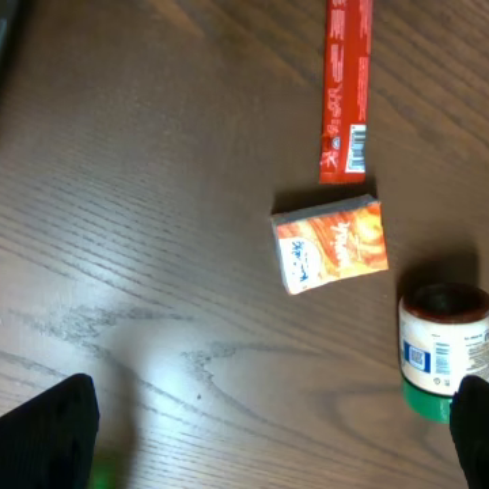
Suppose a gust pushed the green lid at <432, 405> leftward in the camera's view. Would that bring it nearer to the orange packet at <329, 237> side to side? yes
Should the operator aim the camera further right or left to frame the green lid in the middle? right
